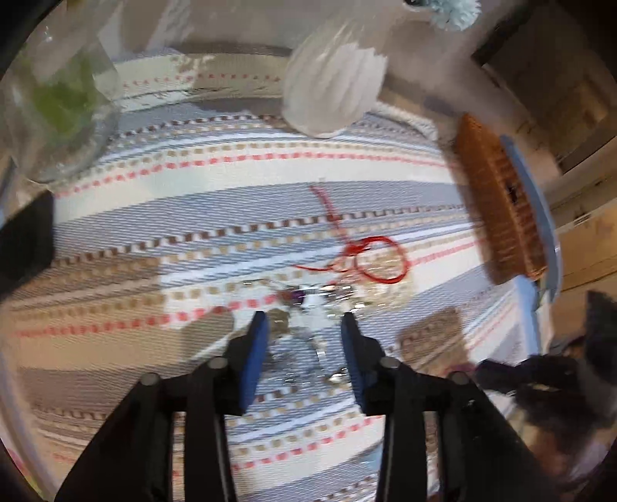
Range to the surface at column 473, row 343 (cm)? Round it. 22
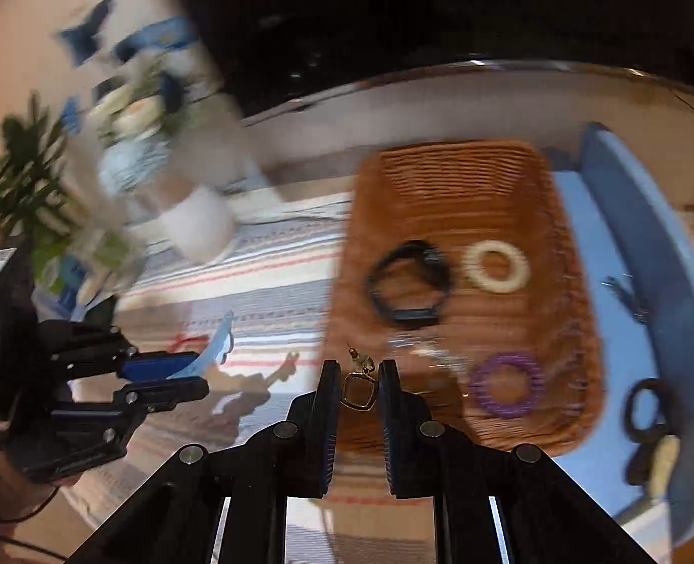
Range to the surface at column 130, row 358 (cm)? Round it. 16
